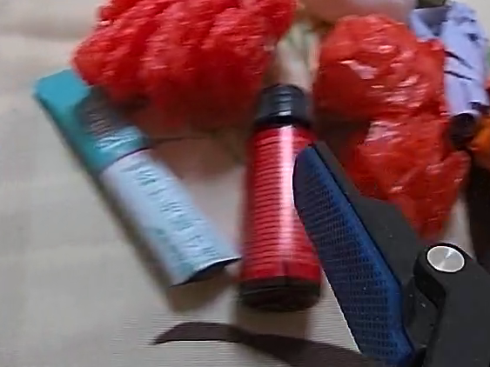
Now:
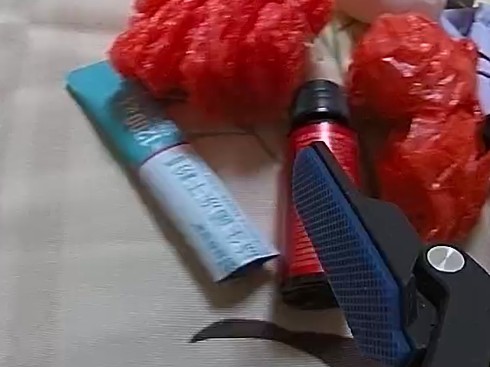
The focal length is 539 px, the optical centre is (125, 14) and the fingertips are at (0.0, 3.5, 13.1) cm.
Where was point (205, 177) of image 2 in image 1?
[166, 182]
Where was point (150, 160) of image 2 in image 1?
[112, 166]
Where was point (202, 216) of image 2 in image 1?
[162, 220]
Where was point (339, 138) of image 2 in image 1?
[301, 141]
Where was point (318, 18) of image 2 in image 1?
[280, 22]
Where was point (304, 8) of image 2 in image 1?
[264, 12]
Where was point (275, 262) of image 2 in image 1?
[236, 265]
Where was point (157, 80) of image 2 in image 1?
[117, 87]
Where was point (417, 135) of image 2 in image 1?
[377, 138]
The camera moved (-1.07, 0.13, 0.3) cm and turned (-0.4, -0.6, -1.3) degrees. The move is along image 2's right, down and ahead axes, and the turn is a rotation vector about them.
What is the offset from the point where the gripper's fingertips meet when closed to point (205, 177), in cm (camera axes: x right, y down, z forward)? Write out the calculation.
In image 1: (166, 182)
Lens distortion: small
With the camera's turn undone = (166, 182) rotated by (0.4, 0.6, 1.3) degrees = (168, 179)
Shift in x = 168 - 205 = -37 px
Pixels from centre = 168 - 125 = 43 px
Depth = (focal length · move right - pixels from centre · move ahead) / shift = (539 · (-1.07) - 43 · 0.3) / (-37) = (-576.73 - 12.9) / (-37) = -589.63 / (-37) = 15.9 cm
Right of the camera ≈ 2.5 cm
Down from the camera ≈ 5.0 cm
Offset = (right, down, depth) - fingertips = (2.5, 5.0, 15.9) - (0.0, 3.5, 13.1) = (2.5, 1.5, 2.8) cm
Between the fingers? no
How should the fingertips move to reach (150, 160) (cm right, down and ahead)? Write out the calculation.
In image 1: (112, 166)
Lens distortion: small
With the camera's turn undone = (112, 166) rotated by (0.4, 0.6, 1.3) degrees = (114, 162)
Shift in x = 114 - 150 = -36 px
Pixels from centre = 114 - 125 = -11 px
Depth = (focal length · move right - pixels from centre · move ahead) / shift = (539 · (-1.07) - (-11) · 0.3) / (-36) = (-576.73 - (-3.3)) / (-36) = -573.43 / (-36) = 15.9 cm
Right of the camera = (x - centre x) · depth / focal length = (150 - 125) · 15.9 / 539 = 0.7 cm
Down from the camera = (y - centre y) · depth / focal length = (160 - 14) · 15.9 / 539 = 4.3 cm
Offset = (right, down, depth) - fingertips = (0.7, 4.3, 15.9) - (0.0, 3.5, 13.1) = (0.7, 0.8, 2.8) cm
Between the fingers? no
